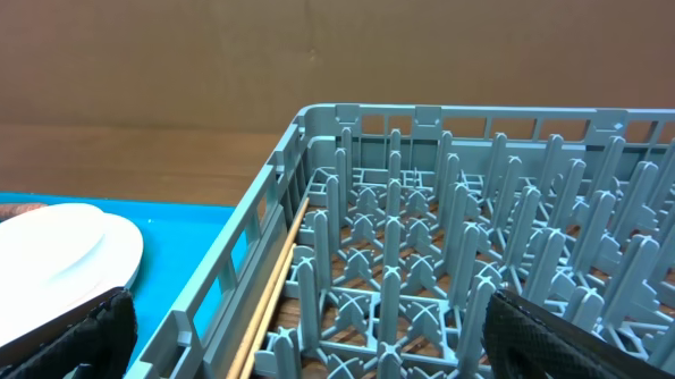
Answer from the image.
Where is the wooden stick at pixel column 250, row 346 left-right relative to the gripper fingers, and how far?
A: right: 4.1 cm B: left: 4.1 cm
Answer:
B
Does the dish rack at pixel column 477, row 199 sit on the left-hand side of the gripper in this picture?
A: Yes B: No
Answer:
B
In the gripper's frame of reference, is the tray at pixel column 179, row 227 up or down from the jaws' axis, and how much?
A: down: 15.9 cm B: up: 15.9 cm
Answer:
A
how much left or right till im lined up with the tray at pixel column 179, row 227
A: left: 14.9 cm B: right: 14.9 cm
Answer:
A
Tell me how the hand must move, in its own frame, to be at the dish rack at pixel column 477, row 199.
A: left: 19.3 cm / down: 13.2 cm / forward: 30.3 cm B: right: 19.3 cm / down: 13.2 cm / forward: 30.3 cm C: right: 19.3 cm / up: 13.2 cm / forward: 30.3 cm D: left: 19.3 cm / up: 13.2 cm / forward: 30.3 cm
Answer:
B
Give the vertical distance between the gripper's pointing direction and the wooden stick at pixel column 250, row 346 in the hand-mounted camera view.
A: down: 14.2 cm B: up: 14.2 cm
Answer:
A
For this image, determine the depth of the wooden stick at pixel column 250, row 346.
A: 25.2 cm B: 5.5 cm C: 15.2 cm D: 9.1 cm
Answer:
A
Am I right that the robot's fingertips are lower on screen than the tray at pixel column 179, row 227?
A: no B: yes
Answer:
B
